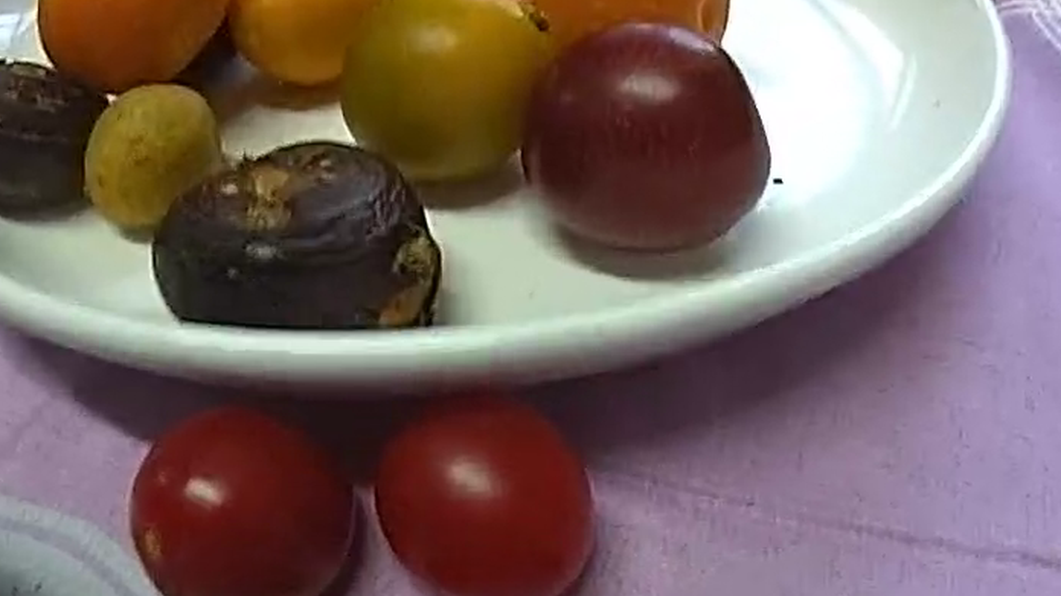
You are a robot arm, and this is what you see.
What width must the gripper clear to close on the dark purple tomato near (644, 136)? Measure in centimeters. 3.9 centimeters
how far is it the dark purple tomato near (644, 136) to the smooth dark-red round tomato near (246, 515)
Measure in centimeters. 8.0 centimeters
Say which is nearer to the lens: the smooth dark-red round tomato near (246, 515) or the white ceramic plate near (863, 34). the smooth dark-red round tomato
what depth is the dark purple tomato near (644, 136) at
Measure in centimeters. 13.8 centimeters
